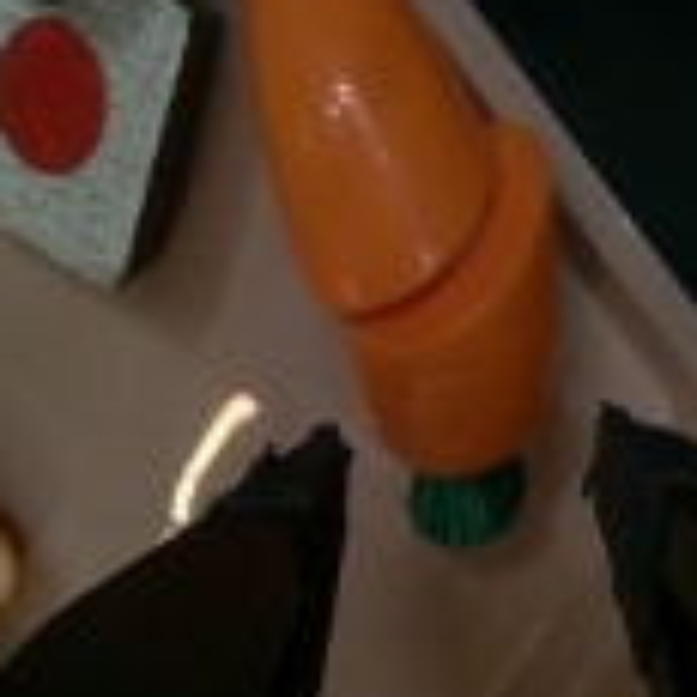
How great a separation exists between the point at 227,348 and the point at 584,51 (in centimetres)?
7.8

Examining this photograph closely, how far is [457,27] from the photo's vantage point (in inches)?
6.13

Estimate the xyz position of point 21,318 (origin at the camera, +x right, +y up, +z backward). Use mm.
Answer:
(-64, 4, -189)

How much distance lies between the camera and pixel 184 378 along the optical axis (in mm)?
187

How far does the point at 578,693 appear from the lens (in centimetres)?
18.3

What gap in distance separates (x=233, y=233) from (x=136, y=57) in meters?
0.035

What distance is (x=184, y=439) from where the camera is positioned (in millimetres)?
190

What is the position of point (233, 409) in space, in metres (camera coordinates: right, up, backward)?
(-0.022, -0.009, -0.186)

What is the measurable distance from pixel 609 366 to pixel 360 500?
0.051 meters

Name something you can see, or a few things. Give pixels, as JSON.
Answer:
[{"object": "orange carrot", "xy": [396, 172]}]

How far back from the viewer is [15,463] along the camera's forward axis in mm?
196

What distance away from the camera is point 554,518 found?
182 millimetres

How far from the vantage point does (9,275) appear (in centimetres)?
18.7

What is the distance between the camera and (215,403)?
0.613 feet

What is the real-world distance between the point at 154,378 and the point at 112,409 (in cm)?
1.0
